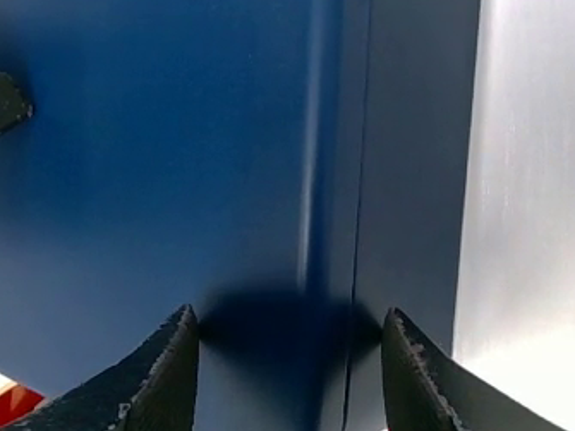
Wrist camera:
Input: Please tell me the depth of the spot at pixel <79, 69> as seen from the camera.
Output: 17.2 centimetres.
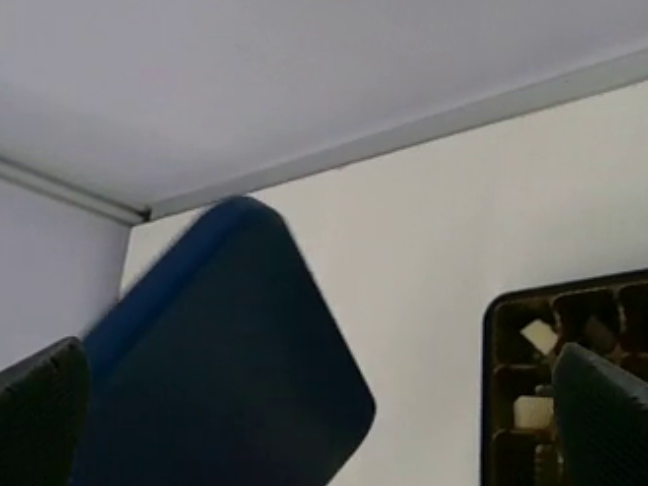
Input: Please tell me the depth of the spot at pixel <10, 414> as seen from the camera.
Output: 11.4 centimetres.
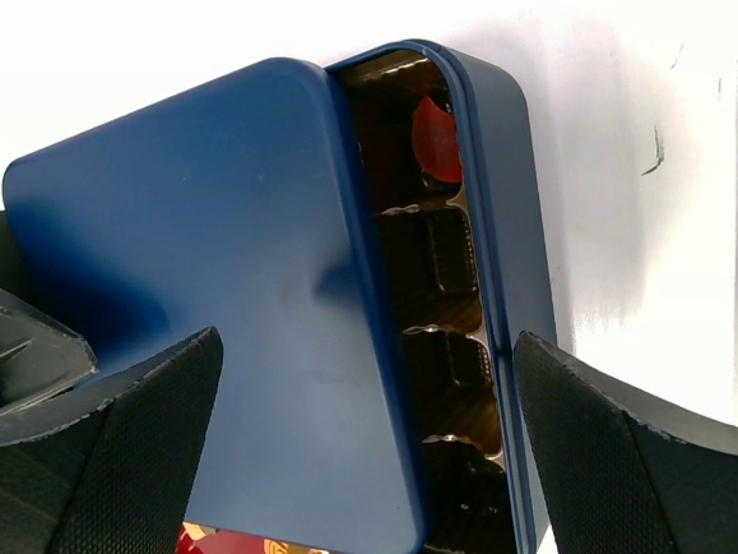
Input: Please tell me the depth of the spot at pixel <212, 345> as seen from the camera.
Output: 14.4 centimetres.
